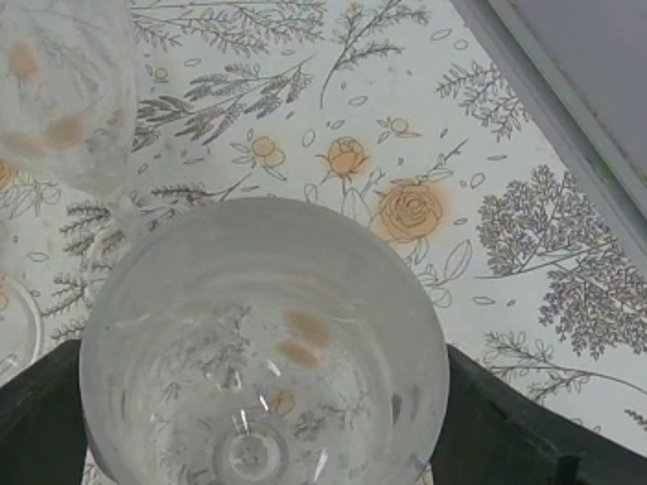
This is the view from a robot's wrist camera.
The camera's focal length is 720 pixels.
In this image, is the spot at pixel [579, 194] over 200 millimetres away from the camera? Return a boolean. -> true
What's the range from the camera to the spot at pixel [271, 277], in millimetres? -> 154 millimetres
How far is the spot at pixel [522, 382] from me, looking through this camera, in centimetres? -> 29.4 centimetres
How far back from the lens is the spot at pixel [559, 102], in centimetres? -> 36.1 centimetres
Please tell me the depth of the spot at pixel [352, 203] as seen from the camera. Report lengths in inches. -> 12.9 inches
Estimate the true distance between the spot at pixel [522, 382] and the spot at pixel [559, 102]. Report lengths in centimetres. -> 14.5 centimetres
